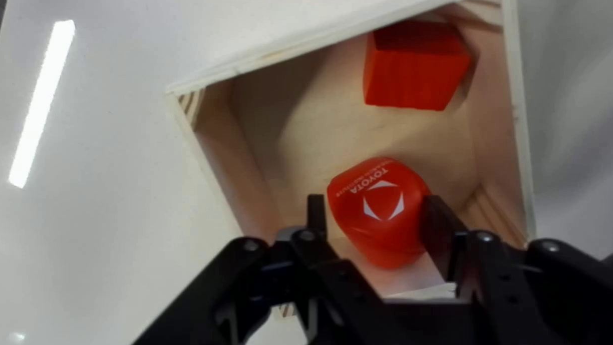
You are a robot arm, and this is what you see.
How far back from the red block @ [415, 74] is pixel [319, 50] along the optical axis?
31 millimeters.
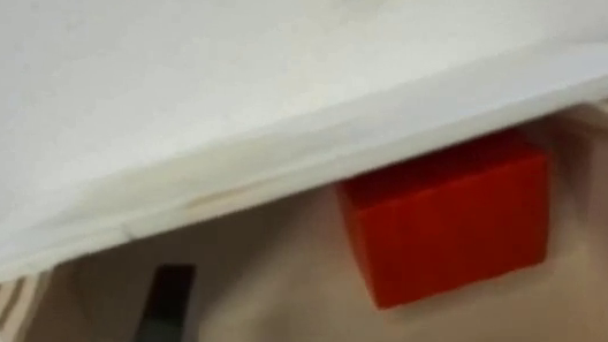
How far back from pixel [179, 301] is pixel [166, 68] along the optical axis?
61 millimeters.
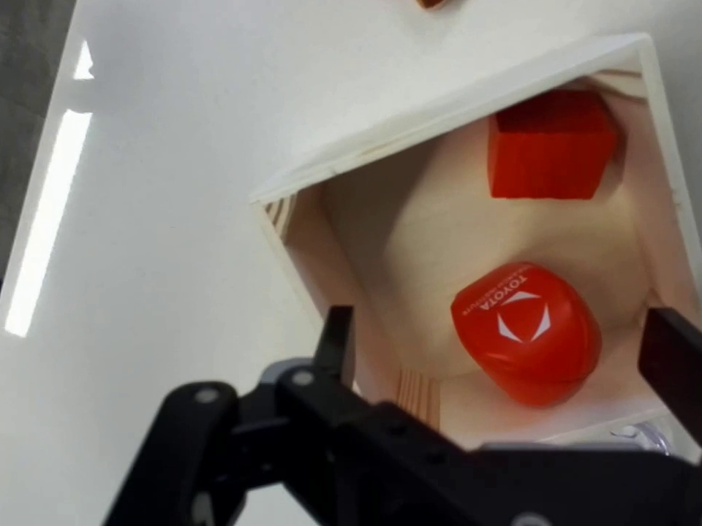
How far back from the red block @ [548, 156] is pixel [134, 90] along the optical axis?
54 millimeters.
